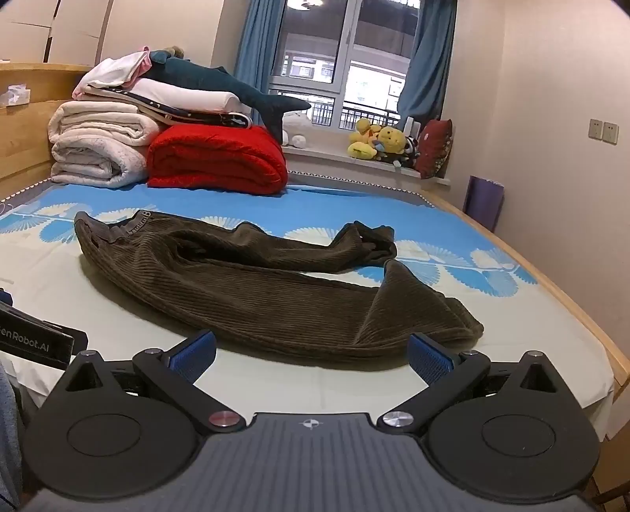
**Question:** From where this photo was taken, how far away is point (347, 344)? Round it. Use a full sentence.
**Answer:** Point (347, 344) sits 44 cm from the camera.

**Question:** closer one? point (545, 369) / point (535, 227)
Use a full sentence.
**Answer:** From the camera's viewpoint, the closer of point (545, 369) and point (535, 227) is point (545, 369).

**Question:** Which one's nearer, point (300, 210) or point (282, 18)? Use a full sentence.
**Answer:** Of point (300, 210) and point (282, 18), the lower depth value goes to point (300, 210).

**Question:** Compare point (536, 236) with point (332, 114): which one is closer to the camera? Use a full sentence.
**Answer:** Between point (536, 236) and point (332, 114), the one more in the foreground is point (536, 236).

**Question:** Work out how far point (535, 227) is from point (282, 18). Round it. Use a full sentence.
**Answer:** distance from point (535, 227) to point (282, 18) is roughly 239 cm

